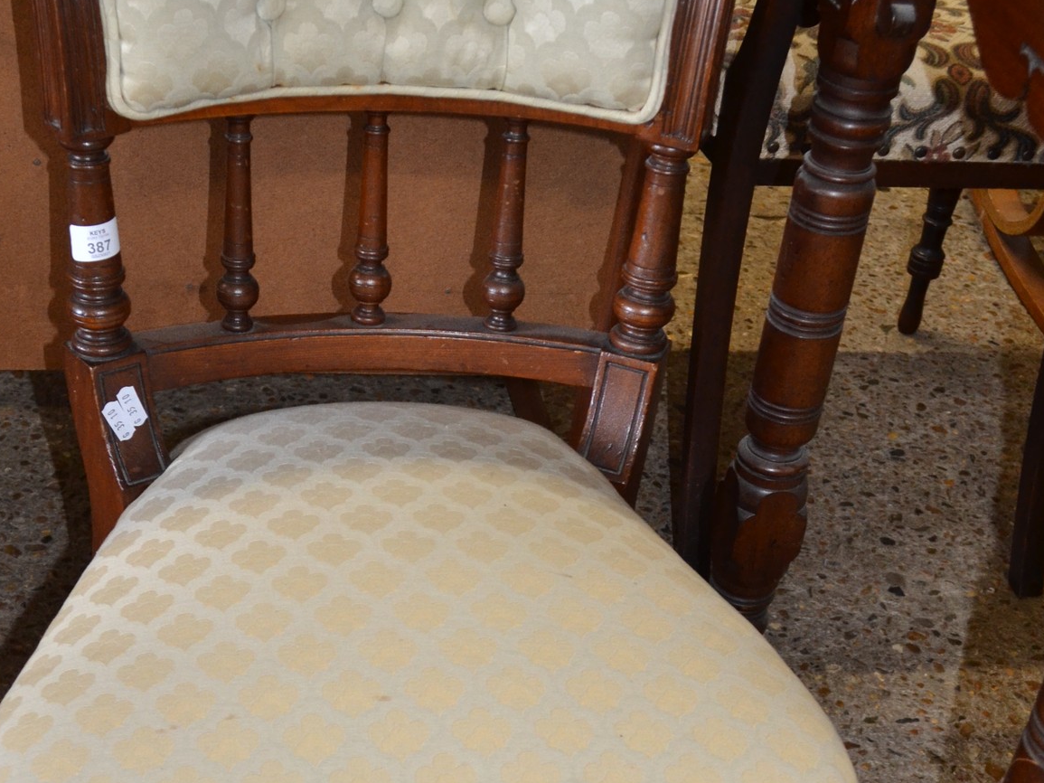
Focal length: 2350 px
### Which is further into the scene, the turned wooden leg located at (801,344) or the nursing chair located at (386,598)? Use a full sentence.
Of the pair the turned wooden leg located at (801,344) and the nursing chair located at (386,598), the one farther out is the turned wooden leg.

